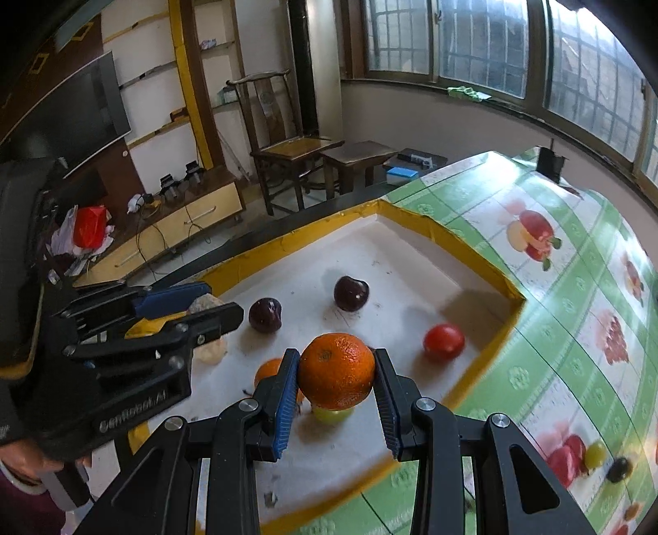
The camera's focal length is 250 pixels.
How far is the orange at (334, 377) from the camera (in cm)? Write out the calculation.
Actual size ≈ 3.4 cm
Endpoints: (328, 410), (344, 333)
Apparent size = sqrt((344 - 328)^2 + (410 - 333)^2) = 79 px
Depth = focal length * actual size / apparent size = 250 * 3.4 / 79 = 10.8 cm
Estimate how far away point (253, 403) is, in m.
0.077
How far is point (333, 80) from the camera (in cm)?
131.0
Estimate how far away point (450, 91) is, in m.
0.910
